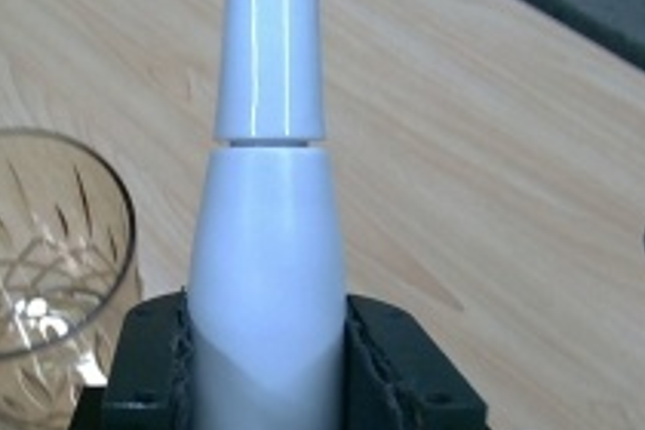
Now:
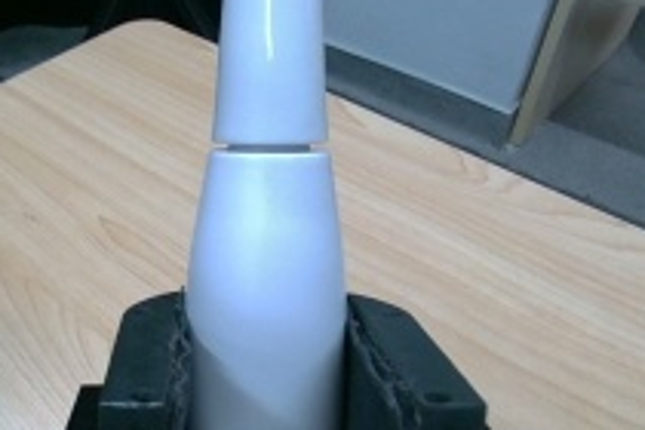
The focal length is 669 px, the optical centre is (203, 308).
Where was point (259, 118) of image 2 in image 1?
moved
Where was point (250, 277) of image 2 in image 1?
moved
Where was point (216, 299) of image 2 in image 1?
moved
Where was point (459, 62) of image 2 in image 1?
out of view
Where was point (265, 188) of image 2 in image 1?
moved
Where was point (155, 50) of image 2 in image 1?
out of view
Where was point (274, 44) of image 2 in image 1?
moved
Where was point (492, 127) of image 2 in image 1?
out of view
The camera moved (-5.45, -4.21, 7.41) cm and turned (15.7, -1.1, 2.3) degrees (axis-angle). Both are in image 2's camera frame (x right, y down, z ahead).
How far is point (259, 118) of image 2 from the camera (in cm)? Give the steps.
Same point in image 1: it moved, so can't triangulate
Depth ≈ 8.8 cm
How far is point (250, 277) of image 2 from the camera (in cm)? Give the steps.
Same point in image 1: it moved, so can't triangulate
Depth ≈ 8.9 cm
